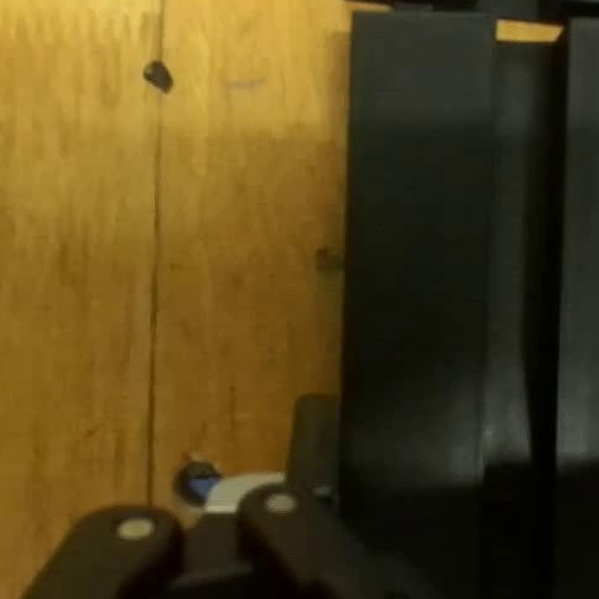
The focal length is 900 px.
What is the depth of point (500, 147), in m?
0.161
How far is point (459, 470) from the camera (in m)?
0.151
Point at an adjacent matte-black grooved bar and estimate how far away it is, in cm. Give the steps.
Pixel: (419, 179)
Opposite edges: (344, 310), (485, 314)
Span in the image = sqrt((485 - 344)^2 + (314 - 310)^2) = 141 px
True span: about 2.4 cm
Depth = focal length * true span / span in the image = 900 * 2.4 / 141 = 15.3 cm
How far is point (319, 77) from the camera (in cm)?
17.3
